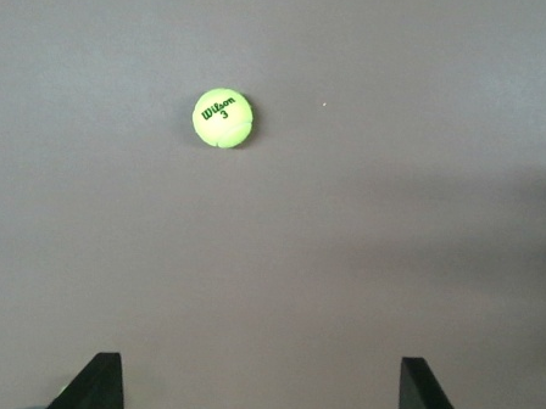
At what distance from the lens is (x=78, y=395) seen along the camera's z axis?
0.127m

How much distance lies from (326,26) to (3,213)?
0.478 meters

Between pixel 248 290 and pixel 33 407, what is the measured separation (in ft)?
1.159

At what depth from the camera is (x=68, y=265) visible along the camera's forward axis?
63.5 cm

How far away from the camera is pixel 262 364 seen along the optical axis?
64.7cm

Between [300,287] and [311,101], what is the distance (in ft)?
0.793

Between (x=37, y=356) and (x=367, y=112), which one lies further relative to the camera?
(x=37, y=356)

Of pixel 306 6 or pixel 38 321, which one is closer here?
pixel 306 6

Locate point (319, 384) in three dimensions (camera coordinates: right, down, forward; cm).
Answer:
(6.5, 24.8, 64.7)

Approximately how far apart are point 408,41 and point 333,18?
3.77 inches

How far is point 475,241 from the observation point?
0.603 metres

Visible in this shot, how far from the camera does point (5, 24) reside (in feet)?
1.918

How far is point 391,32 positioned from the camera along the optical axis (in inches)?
22.18

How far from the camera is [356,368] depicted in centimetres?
64.1

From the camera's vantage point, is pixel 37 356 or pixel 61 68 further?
pixel 37 356

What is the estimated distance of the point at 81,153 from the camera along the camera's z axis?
0.608 meters

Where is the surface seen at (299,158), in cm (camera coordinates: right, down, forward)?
(3.3, -5.8, 59.6)

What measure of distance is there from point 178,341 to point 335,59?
1.391ft

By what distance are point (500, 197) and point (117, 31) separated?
1.709 ft

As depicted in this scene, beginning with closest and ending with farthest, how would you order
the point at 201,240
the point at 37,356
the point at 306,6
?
the point at 306,6
the point at 201,240
the point at 37,356

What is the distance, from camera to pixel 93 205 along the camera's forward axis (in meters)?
0.619

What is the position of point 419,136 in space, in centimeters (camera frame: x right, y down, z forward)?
(18.4, -8.5, 58.3)

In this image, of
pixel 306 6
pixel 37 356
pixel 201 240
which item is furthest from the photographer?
pixel 37 356
